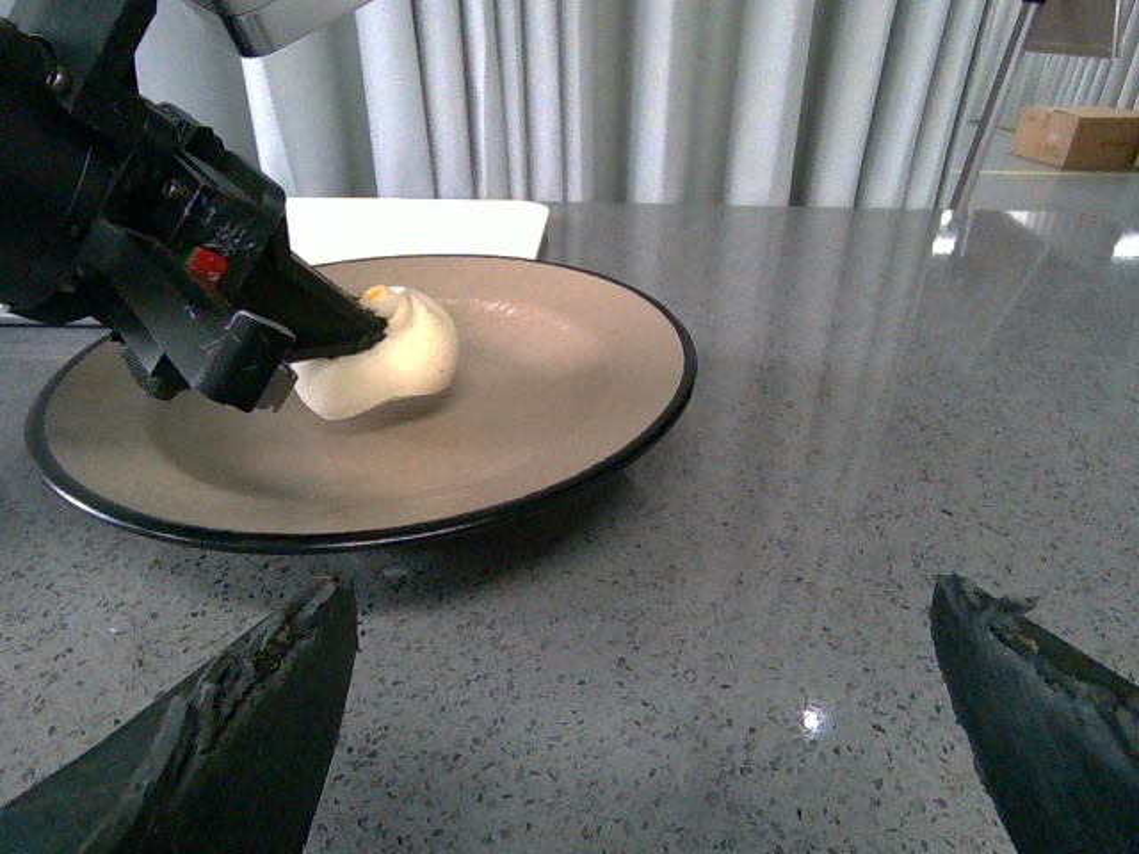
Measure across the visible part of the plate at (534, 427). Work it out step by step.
Physical size ≈ 20.5 cm
Opposite edges: (28, 446), (697, 362)
Apparent size = sqrt((697 - 28)^2 + (446 - 362)^2) = 674 px
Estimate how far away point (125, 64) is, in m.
0.172
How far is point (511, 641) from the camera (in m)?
0.202
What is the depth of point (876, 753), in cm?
17.2
